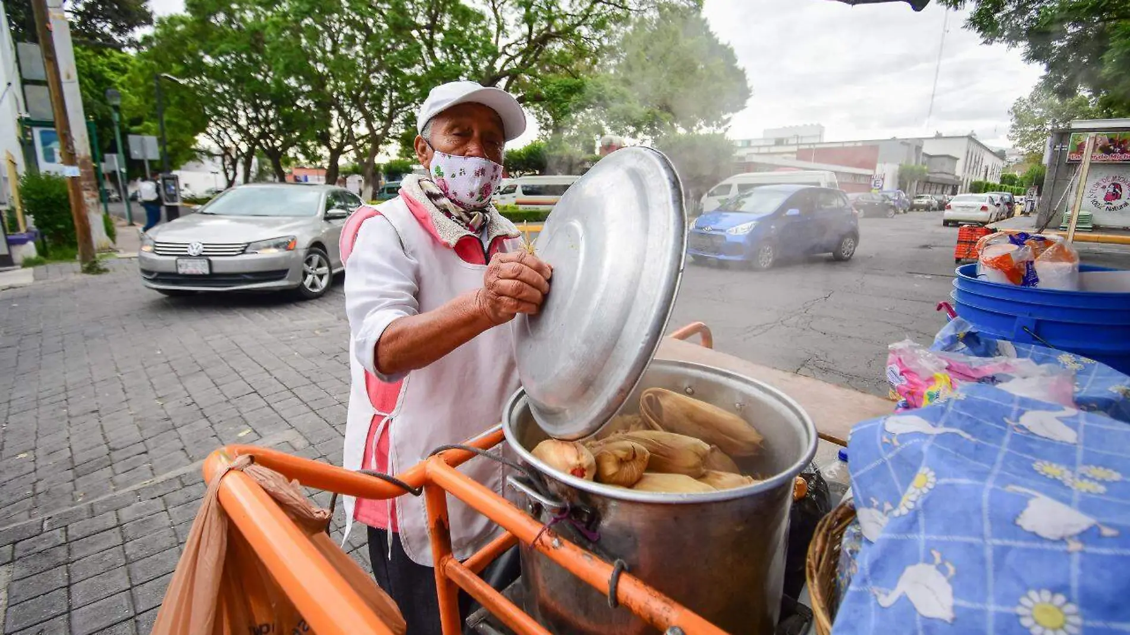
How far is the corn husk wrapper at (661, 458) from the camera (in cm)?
113.5
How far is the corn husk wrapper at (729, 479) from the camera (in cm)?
107.7
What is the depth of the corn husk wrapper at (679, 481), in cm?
100.9
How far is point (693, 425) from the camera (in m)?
1.23
